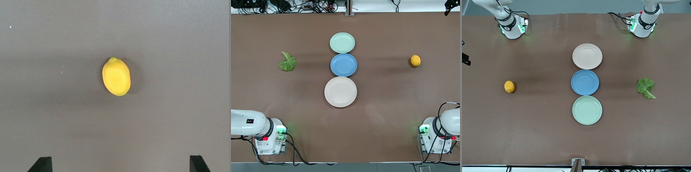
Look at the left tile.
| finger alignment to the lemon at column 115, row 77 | 3.1 centimeters left, 1.4 centimeters up |
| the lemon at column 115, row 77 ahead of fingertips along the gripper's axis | 35.5 centimeters |
